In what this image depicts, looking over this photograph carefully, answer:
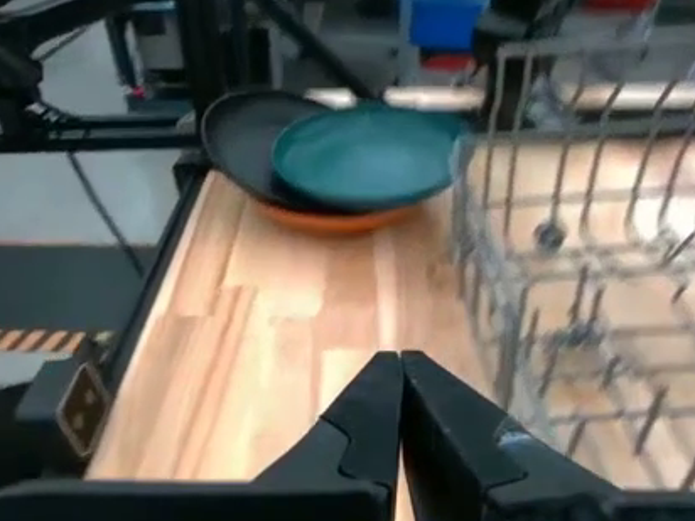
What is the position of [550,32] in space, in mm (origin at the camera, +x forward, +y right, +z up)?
(603, 223, 250)

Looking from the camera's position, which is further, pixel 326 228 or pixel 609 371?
pixel 326 228

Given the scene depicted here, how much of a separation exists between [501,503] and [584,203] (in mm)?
553

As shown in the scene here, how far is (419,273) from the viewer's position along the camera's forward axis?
1.534 ft

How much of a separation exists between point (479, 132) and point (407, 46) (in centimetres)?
194.4

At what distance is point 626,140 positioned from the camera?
0.671m

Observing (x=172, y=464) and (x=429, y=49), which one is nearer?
(x=172, y=464)

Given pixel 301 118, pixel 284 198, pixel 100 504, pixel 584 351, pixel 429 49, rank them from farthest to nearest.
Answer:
pixel 429 49 → pixel 301 118 → pixel 284 198 → pixel 584 351 → pixel 100 504

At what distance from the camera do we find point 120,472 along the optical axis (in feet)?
1.052

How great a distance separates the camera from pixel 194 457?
1.076 ft

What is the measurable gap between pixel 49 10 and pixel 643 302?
69.4cm

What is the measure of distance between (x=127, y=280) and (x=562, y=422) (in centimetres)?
154.8

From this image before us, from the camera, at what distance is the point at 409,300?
1.443 ft

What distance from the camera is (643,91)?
2.508ft

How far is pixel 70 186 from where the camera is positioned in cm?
214.0

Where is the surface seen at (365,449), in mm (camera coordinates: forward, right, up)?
(65, 2, -23)

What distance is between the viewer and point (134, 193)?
2029 mm

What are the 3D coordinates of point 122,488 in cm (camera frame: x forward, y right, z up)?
(3.4, -1.4, -1.5)

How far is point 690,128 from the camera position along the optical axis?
670 millimetres

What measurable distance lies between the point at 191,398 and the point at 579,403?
25.7cm

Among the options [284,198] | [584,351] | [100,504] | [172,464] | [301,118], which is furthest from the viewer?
[301,118]

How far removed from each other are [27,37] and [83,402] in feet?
1.655

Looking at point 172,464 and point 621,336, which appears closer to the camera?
point 172,464
